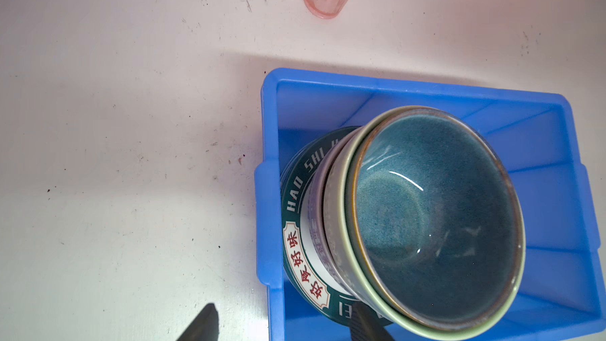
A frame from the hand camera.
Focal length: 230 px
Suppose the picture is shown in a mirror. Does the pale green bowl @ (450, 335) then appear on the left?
yes
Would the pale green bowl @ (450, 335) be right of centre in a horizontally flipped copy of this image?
no
